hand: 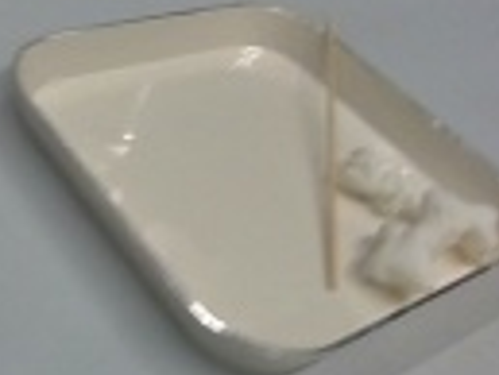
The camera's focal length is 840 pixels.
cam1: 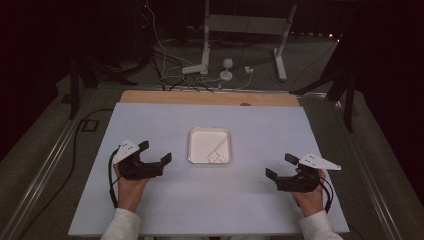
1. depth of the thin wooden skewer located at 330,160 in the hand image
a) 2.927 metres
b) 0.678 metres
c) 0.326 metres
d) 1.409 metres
c)
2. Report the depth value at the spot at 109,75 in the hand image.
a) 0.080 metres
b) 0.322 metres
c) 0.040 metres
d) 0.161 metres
b)
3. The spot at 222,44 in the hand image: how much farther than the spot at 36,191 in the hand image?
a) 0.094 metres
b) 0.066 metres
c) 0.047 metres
a)
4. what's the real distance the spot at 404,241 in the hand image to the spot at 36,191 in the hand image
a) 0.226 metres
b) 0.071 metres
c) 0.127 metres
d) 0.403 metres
c)
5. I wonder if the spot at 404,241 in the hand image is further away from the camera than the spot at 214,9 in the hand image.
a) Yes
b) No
b)
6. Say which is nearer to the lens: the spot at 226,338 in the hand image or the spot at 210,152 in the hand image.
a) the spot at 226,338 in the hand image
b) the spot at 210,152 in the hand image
a)
